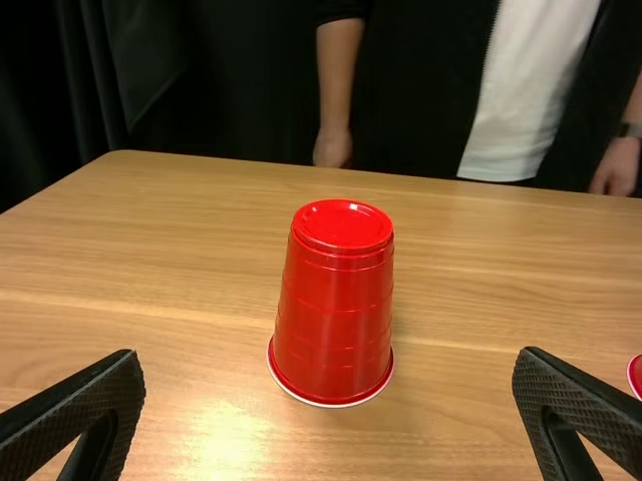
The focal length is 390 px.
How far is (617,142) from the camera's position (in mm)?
613

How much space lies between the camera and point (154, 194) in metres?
0.500

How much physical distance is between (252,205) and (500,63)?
1.349 feet

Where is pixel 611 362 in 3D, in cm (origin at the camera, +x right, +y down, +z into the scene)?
(22.6, 9.7, 30.5)

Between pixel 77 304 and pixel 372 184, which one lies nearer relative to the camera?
pixel 77 304

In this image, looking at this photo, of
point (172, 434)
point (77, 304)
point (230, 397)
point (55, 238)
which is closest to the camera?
point (172, 434)

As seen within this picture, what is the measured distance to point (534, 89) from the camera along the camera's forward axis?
0.575 metres

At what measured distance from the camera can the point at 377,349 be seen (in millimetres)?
254

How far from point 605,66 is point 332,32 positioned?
1.281ft

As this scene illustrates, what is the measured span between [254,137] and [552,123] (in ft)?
1.554

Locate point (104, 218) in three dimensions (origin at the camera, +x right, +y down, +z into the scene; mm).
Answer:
(-250, -23, 443)

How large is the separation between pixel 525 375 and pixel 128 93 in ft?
2.136

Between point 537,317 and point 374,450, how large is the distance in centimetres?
20.3

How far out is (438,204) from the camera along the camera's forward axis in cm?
52.8

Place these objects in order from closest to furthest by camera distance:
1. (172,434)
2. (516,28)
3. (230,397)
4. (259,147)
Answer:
1. (172,434)
2. (230,397)
3. (516,28)
4. (259,147)

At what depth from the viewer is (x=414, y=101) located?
1.995 feet

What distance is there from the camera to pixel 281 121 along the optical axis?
0.630 meters

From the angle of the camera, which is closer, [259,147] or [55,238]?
[55,238]

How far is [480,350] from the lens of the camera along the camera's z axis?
308 millimetres

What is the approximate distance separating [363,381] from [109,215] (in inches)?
13.94

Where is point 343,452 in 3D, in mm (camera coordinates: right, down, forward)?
(11, 127, 231)

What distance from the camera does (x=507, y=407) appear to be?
265 mm

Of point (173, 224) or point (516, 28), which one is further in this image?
point (516, 28)
